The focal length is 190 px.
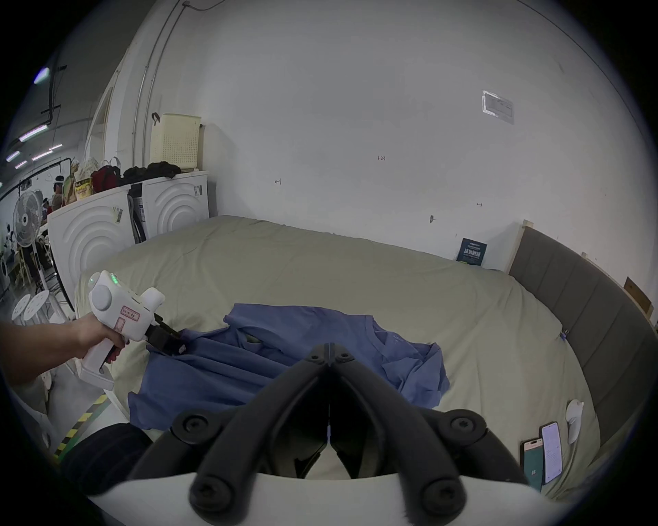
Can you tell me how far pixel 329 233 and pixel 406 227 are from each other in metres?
0.457

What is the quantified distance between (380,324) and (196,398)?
0.430m

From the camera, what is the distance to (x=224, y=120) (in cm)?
111.8

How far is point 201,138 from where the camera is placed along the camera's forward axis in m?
1.238

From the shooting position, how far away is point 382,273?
72.4 cm

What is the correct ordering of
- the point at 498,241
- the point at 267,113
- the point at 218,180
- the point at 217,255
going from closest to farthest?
the point at 217,255
the point at 498,241
the point at 267,113
the point at 218,180

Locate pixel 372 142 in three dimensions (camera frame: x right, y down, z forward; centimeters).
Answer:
(24.4, -67.6, 93.8)

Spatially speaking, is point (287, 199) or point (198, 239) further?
point (287, 199)

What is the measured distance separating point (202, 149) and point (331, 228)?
1.367m

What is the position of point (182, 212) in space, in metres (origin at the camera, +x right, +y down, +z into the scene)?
(-1.030, -0.359, 1.081)

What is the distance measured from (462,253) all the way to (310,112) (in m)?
1.267

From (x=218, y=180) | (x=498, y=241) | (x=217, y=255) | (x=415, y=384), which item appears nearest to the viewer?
(x=415, y=384)

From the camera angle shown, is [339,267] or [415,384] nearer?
[415,384]

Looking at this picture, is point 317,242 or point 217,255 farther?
point 317,242

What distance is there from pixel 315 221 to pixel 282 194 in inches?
11.86

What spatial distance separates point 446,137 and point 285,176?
101.1 cm

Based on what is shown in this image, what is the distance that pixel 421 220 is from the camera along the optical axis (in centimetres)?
102.6

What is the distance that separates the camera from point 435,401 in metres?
0.261

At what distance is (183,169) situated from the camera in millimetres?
1138

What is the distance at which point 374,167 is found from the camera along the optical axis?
3.262ft

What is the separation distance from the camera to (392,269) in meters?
0.766

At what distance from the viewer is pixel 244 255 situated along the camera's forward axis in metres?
0.733

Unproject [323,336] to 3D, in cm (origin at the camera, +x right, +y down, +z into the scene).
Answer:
(-1.3, 16.3, 41.0)
